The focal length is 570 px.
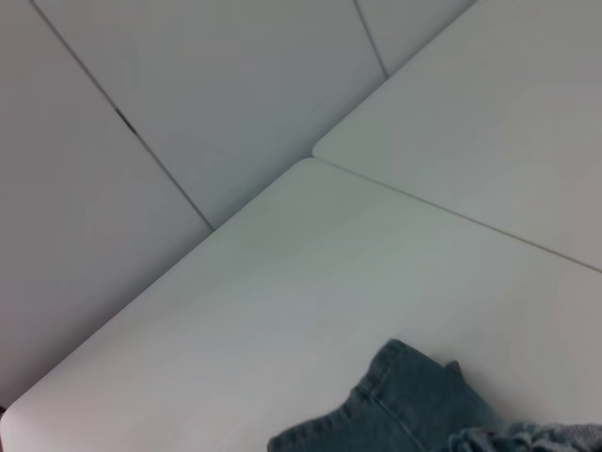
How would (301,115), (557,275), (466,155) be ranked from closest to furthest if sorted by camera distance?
(557,275) → (466,155) → (301,115)

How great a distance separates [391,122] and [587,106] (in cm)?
27.6

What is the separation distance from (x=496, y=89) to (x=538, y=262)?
325mm

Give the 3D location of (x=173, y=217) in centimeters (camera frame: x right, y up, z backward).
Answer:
(-19.7, 1.4, -84.4)

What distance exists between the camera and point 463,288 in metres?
0.563

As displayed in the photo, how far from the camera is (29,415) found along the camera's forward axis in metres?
0.756

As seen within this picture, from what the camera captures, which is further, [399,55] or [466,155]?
[399,55]

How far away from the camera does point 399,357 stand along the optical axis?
0.512 metres

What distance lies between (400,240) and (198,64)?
366 millimetres

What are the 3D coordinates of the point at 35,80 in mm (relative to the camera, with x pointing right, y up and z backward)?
(-318, 172, -674)

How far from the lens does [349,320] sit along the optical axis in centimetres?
61.1

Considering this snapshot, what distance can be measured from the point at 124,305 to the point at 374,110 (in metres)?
0.487

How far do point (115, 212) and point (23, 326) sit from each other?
19.5 cm

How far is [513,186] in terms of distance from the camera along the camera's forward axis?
0.630m

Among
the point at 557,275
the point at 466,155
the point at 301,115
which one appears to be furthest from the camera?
the point at 301,115

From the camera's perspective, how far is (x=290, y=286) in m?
0.699

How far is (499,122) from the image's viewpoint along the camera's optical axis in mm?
723

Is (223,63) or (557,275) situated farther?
(223,63)

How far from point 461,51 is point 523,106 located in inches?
8.28

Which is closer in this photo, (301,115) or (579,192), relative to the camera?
(579,192)

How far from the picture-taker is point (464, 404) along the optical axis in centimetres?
46.0

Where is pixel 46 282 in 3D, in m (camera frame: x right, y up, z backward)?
(-0.351, -0.075, -0.774)

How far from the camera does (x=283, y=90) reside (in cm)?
86.6
